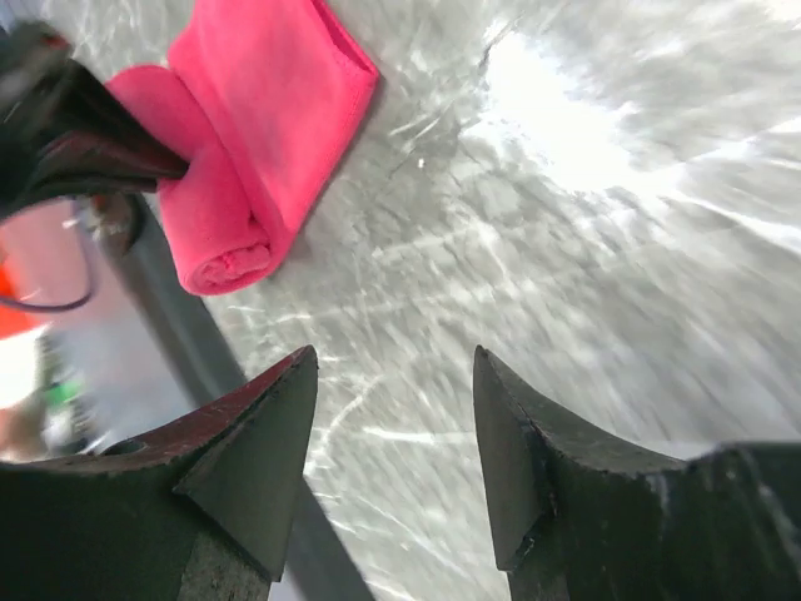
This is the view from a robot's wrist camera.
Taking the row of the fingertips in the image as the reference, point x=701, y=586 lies below it.
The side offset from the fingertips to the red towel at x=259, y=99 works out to 0.082 m left.
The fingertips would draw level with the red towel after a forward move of 0.184 m.
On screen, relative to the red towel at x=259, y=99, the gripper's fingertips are lower.
